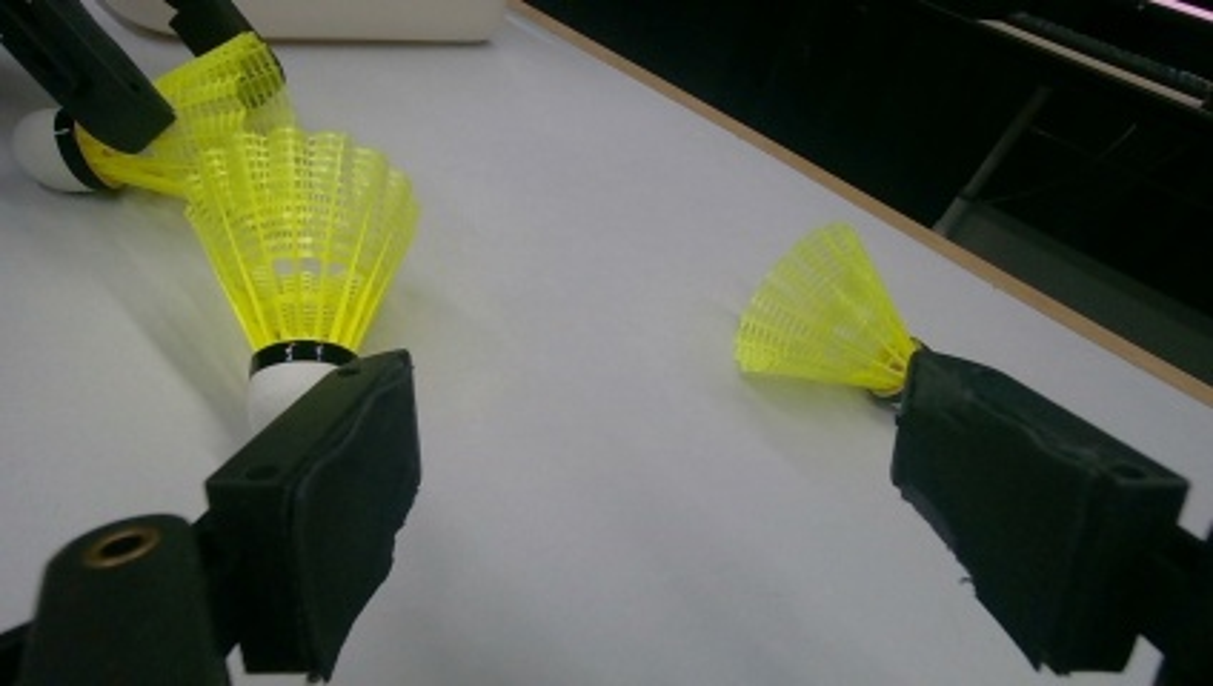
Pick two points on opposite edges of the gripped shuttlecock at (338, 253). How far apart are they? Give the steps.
Actual size: about 5.5 cm
Edge pixels: (224, 288), (413, 231)
Size in pixels = sqrt((413 - 224)^2 + (288 - 231)^2) = 197 px
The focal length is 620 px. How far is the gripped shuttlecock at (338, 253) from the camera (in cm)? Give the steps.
Depth = focal length * actual size / size in pixels = 620 * 5.5 / 197 = 17.3 cm
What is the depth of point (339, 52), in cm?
36.9
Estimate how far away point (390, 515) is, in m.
0.09
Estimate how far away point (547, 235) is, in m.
0.28
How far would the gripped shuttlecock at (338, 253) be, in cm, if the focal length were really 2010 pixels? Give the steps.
Depth = focal length * actual size / size in pixels = 2010 * 5.5 / 197 = 56.1 cm
